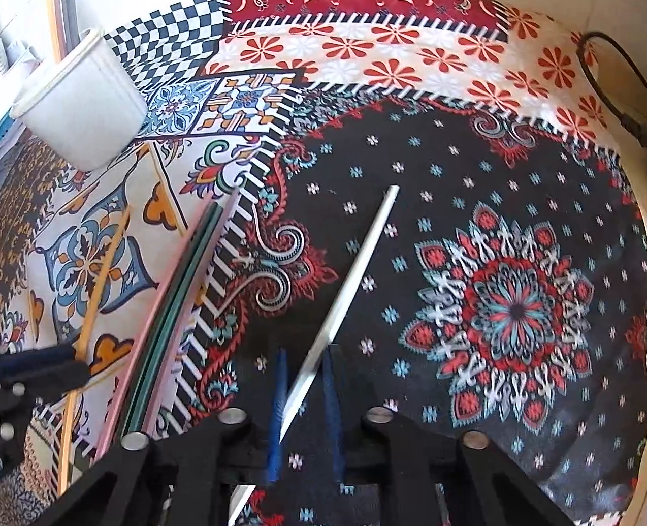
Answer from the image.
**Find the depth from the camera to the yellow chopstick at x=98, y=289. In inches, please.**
6.0 inches.

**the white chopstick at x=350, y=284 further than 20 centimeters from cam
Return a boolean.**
False

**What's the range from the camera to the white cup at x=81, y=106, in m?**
0.144 meters.

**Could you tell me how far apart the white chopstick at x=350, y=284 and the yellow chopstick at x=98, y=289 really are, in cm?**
14.6 centimeters.

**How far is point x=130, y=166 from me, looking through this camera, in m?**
0.186 meters.

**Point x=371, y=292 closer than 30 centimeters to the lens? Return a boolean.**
True

